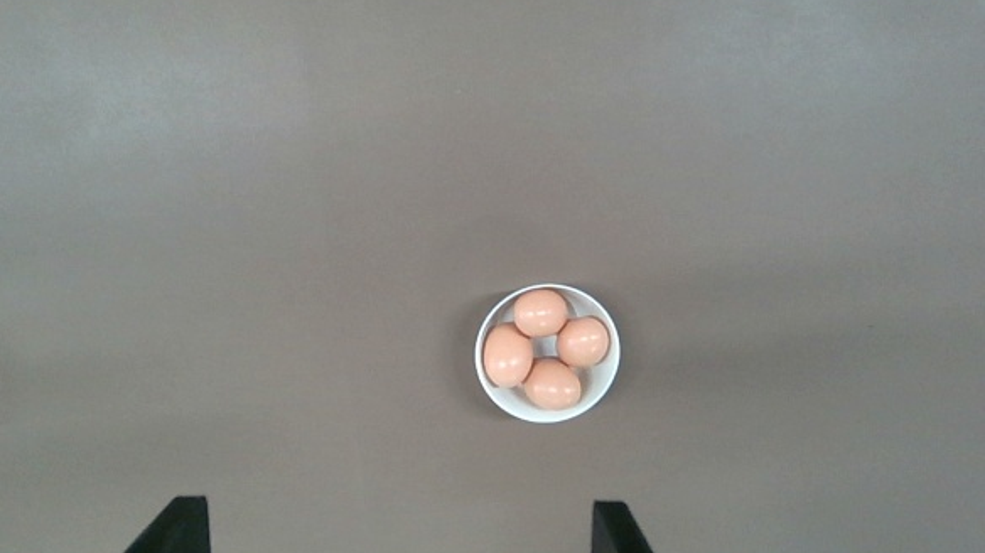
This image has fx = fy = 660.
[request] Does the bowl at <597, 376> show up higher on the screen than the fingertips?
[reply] Yes
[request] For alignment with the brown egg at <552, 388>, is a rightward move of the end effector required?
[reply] Yes
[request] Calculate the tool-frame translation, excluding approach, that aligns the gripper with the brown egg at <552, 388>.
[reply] 9.8 cm to the right, 7.2 cm down
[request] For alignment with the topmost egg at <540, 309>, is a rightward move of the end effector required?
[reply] Yes
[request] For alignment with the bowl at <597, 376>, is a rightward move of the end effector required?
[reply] Yes
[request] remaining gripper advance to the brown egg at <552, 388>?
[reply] 35.7 cm
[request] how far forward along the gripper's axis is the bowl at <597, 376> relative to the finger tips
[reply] 37.9 cm
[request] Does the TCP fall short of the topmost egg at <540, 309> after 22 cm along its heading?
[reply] Yes
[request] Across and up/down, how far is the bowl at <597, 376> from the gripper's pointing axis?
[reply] 14.0 cm to the right, 6.8 cm down
